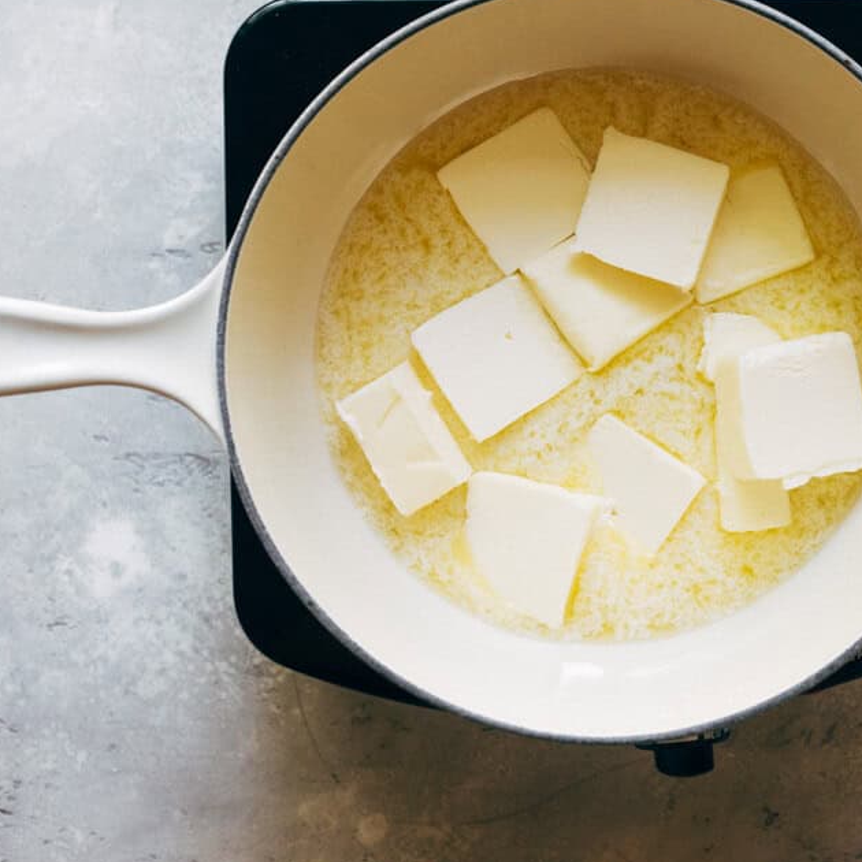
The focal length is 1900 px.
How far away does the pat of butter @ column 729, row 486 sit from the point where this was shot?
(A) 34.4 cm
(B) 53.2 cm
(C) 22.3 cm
(B)
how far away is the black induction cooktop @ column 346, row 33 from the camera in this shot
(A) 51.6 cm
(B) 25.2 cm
(A)
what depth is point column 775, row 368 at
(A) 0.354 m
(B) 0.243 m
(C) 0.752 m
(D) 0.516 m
(D)
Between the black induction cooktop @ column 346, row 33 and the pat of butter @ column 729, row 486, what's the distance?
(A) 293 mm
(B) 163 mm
(B)
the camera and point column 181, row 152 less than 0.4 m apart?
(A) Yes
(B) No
(B)
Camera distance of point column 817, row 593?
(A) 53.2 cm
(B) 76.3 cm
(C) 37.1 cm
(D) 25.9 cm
(A)
